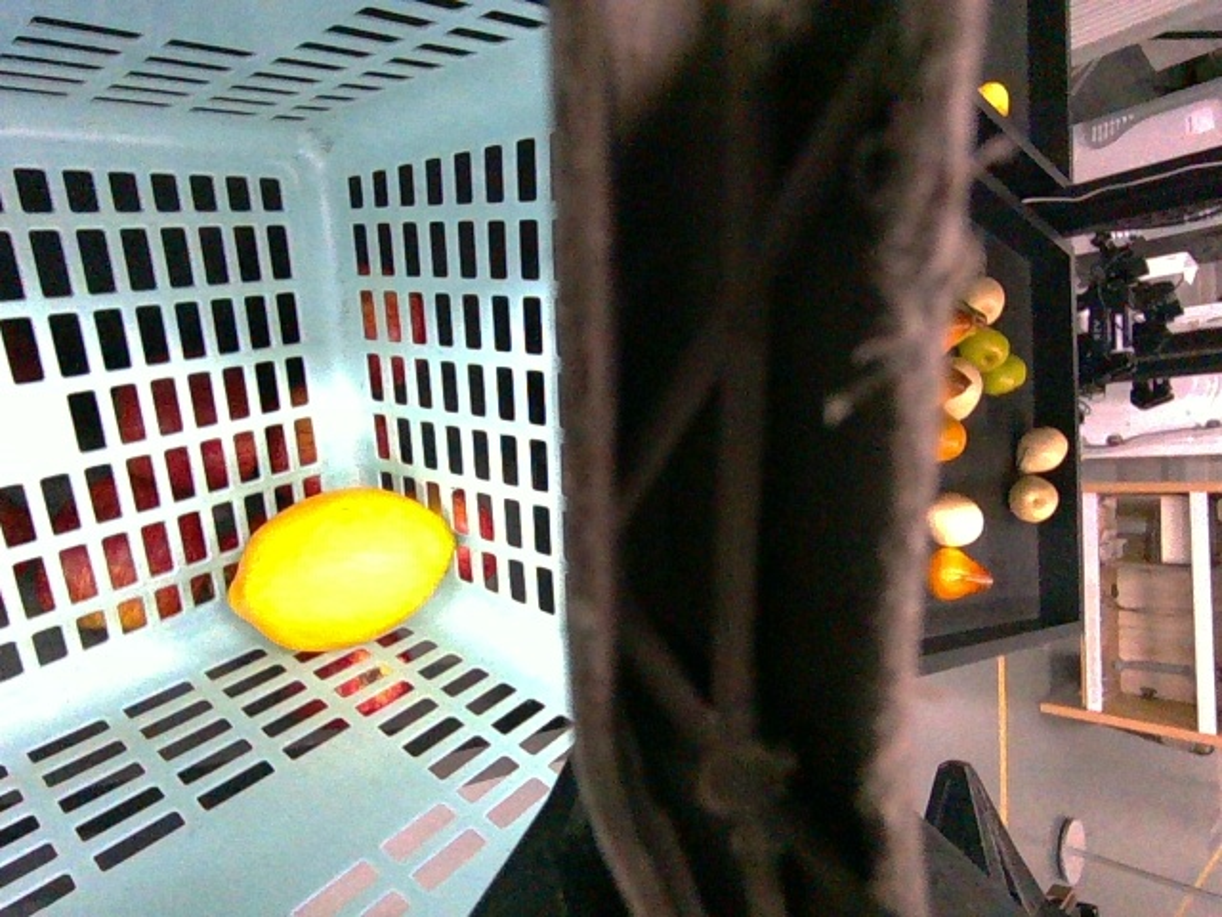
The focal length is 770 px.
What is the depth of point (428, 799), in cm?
24.7
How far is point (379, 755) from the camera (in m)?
0.264
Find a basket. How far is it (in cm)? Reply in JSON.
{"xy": [277, 285], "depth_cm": 30.7}
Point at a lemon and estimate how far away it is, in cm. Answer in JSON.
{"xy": [350, 562], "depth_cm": 29.9}
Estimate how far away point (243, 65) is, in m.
0.222
